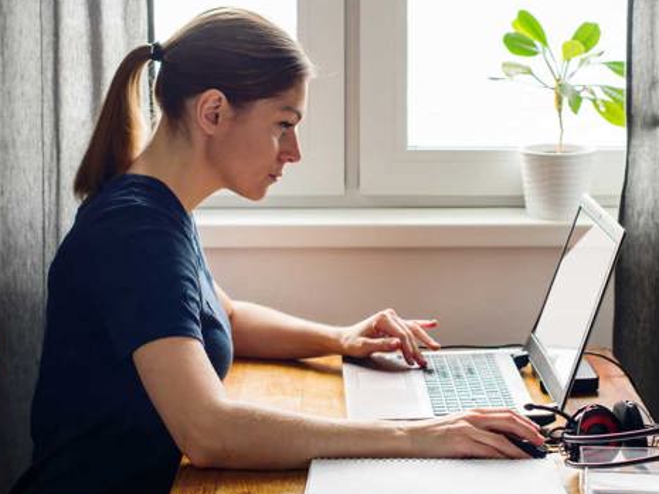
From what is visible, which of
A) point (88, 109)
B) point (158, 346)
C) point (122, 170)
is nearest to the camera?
point (158, 346)

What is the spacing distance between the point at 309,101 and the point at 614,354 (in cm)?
76

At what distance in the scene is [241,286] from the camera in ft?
7.47

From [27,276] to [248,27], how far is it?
0.60 meters

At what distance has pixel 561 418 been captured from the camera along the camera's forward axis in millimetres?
1662

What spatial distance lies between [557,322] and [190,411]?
68cm

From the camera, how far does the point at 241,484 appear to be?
54.0 inches

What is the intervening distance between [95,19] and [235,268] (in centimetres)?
51

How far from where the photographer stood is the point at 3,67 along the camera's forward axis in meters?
1.85

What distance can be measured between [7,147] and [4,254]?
163mm

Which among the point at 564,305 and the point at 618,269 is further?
the point at 618,269

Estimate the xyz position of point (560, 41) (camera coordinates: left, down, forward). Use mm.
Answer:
(-451, -401, 2388)

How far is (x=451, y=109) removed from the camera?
2.42m

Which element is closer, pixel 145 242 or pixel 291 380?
pixel 145 242

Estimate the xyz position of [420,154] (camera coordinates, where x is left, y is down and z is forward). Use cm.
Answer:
(-18, -18, 241)

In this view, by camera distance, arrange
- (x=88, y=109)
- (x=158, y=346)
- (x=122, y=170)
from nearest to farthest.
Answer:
(x=158, y=346) → (x=122, y=170) → (x=88, y=109)

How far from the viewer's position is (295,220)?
2.29 meters

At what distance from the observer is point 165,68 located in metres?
1.67

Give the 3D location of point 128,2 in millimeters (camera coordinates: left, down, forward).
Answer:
(355, -432, 2170)

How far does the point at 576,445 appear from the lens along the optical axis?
4.79 ft

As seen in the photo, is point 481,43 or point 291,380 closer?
point 291,380

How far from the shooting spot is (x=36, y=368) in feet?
6.67

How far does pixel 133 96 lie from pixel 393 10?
76 centimetres
